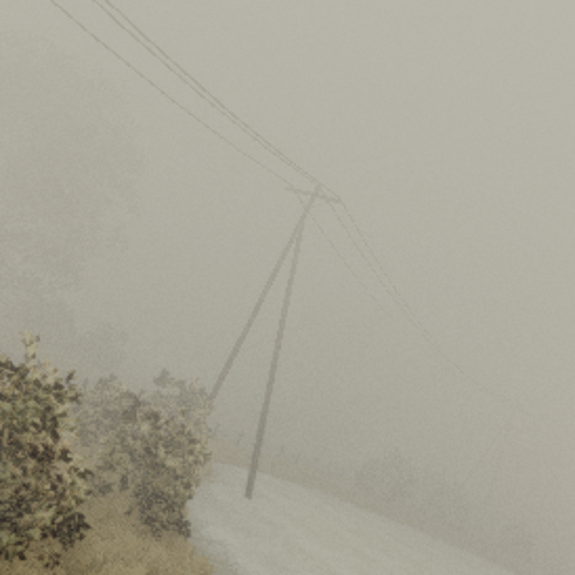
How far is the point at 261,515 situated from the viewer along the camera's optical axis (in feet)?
74.8

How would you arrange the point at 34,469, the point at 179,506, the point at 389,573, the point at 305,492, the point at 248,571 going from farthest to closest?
the point at 305,492 > the point at 389,573 > the point at 248,571 > the point at 179,506 > the point at 34,469

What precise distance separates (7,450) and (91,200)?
33922 millimetres

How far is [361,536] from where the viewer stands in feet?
96.0

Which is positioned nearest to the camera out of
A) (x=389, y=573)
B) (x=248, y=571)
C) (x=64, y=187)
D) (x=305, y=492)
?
(x=248, y=571)

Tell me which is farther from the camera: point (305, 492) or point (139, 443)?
point (305, 492)

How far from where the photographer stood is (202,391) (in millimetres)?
23728

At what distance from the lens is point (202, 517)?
18.1m

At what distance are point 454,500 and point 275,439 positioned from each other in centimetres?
1718

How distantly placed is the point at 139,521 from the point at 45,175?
32133 mm

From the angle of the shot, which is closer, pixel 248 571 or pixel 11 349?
pixel 248 571

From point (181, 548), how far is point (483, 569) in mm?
30844

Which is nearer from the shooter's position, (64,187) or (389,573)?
(389,573)
